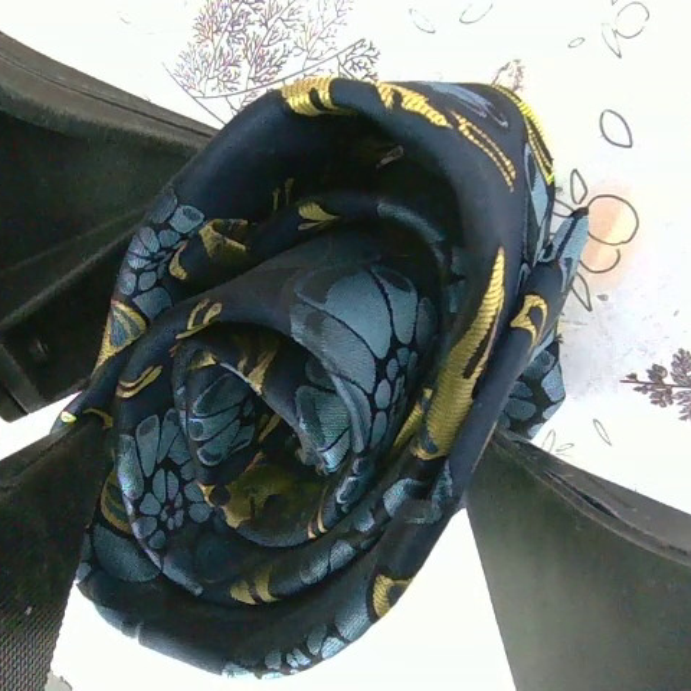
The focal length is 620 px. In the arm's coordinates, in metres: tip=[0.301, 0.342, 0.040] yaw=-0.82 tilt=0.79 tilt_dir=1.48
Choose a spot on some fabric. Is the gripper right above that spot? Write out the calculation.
Fabric: pixel (347, 274)
Where the gripper would land: (280, 429)
Offset right in the picture ≈ 0.030 m
Offset up in the picture ≈ 0.043 m
Picture right, in the arm's axes = (cos(yaw), sin(yaw)) = (cos(-0.82), sin(-0.82)) = (0.682, -0.731)
Picture up, in the arm's axes = (-sin(yaw), cos(yaw)) = (0.731, 0.682)
Move = offset right × picture right + offset up × picture up = 0.030 × (0.682, -0.731) + 0.043 × (0.731, 0.682) = (0.052, 0.007) m
New position = tip + move = (0.301, 0.342) + (0.052, 0.007) = (0.353, 0.349) m
Length of the move = √(0.052² + 0.007²) = 0.052 m
Lined up (within 0.02 m)? 0.052 ≥ 0.02, so no
